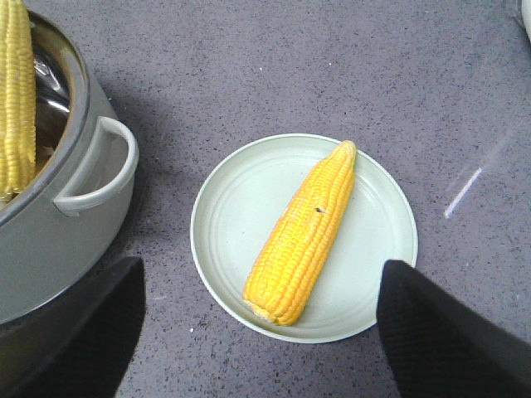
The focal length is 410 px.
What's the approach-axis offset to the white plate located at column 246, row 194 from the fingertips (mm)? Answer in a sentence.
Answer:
In the pointing direction, the distance still to close between the jaws and the white plate located at column 246, row 194 is 263 millimeters.
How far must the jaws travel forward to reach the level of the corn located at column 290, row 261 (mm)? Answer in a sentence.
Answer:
In the gripper's forward direction, the gap from the tips to the corn located at column 290, row 261 measures 174 millimeters.
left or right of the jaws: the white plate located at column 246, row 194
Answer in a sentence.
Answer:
Relative to my fingers, the white plate located at column 246, row 194 is on my left.
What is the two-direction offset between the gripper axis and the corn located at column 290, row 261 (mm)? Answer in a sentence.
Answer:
Aligning the claw with the corn located at column 290, row 261 in the tool frame takes 21 millimeters right and 98 millimeters down.
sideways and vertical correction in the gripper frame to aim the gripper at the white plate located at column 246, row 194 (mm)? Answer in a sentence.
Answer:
Aligning the claw with the white plate located at column 246, row 194 in the gripper frame takes 16 millimeters left and 78 millimeters down.
